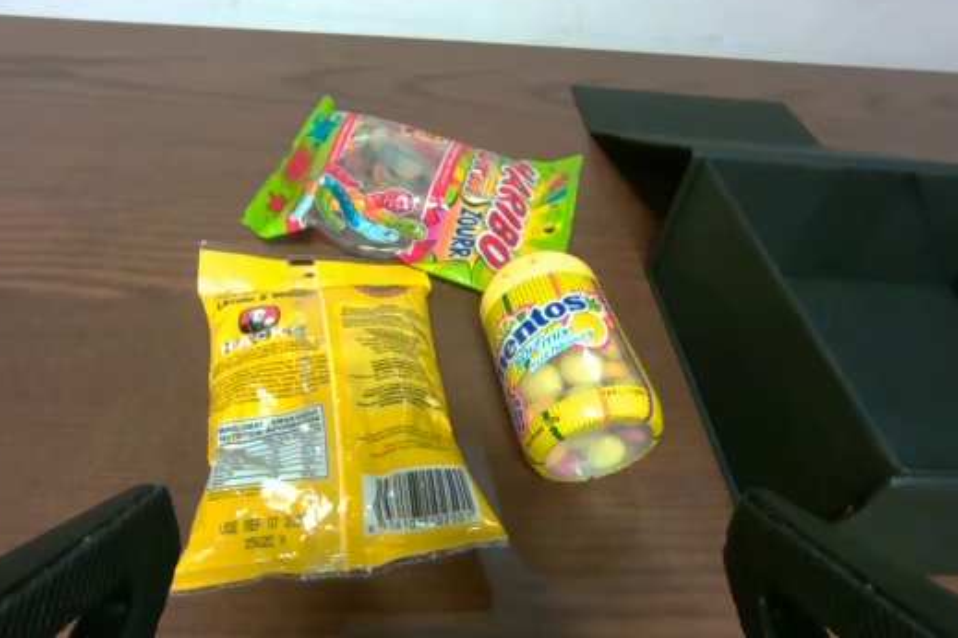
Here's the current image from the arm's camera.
Must the jaws be moved left so they line up with the container seen at (584, 406)?
[a] Yes [b] No
Answer:
b
How far in front of the end effector tip, along its axis, is the container seen at (584, 406)?
[a] 4.3 in [b] 8.9 in [c] 1.0 in [d] 2.1 in
Answer:
a
